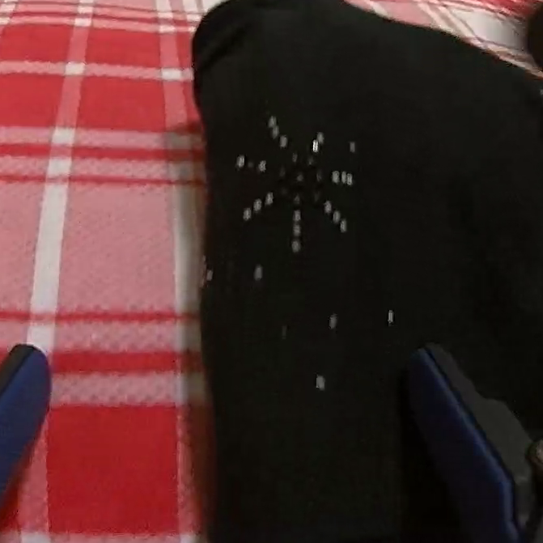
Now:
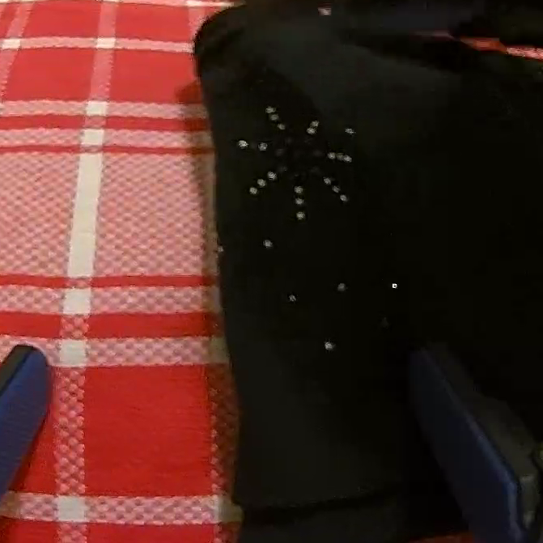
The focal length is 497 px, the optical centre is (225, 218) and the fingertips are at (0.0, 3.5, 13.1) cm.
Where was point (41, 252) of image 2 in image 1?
[5, 285]
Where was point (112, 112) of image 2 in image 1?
[79, 140]
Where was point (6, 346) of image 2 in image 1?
out of view
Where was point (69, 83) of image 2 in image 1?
[37, 110]
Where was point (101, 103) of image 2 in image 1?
[68, 130]
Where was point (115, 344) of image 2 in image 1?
[79, 381]
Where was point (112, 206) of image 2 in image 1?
[77, 239]
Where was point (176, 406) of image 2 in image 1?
[143, 446]
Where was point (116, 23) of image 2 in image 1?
[86, 48]
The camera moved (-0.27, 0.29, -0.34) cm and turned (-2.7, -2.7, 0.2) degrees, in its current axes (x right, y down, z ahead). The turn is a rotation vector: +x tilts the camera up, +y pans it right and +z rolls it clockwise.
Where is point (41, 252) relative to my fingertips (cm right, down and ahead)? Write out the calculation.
In image 1: (5, 285)
Lens distortion: too large to triangulate
Depth ≈ 13.6 cm
Right of the camera ≈ -5.3 cm
Down from the camera ≈ 1.0 cm
Offset = (right, down, depth) − fingertips = (-5.3, 1.0, 13.6) − (0.0, 3.5, 13.1) = (-5.3, -2.5, 0.5) cm
Would closing now pinch that exact spot? no
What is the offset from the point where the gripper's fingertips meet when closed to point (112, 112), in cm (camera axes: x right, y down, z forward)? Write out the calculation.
In image 1: (79, 140)
Lens distortion: small
With the camera's turn undone = (79, 140) rotated by (2.7, 2.7, -0.2) degrees = (103, 117)
Disparity in x = 103 − 112 = -9 px, too small to triangulate
Depth ≈ 16.8 cm
Right of the camera = (x − centre x) × depth / focal length = (112 − 225) × 16.8 / 497 = -3.8 cm
Down from the camera = (y − centre y) × depth / focal length = (112 − 218) × 16.8 / 497 = -3.6 cm
Offset = (right, down, depth) − fingertips = (-3.8, -3.6, 16.8) − (0.0, 3.5, 13.1) = (-3.8, -7.1, 3.7) cm
Would closing now pinch that exact spot? no
